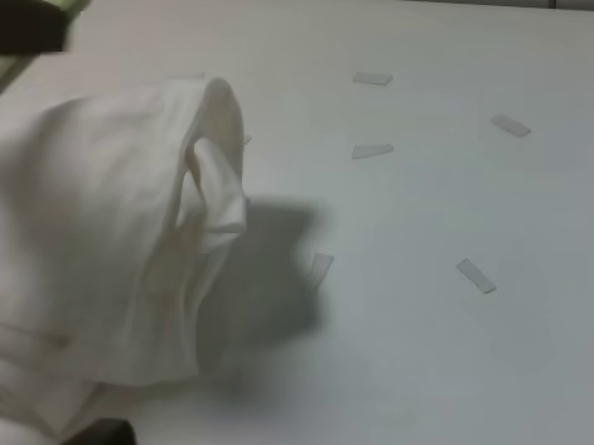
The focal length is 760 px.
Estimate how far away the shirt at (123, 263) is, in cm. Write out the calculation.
Real size ≈ 15.1 cm
Edges: (123, 92), (123, 385)
Apparent size = 385 − 92 = 293 px
Distance = focal length × real size / apparent size = 760 × 15.1 / 293 = 39.2 cm
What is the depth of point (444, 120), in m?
0.580
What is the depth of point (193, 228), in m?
0.387
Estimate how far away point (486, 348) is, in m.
0.434
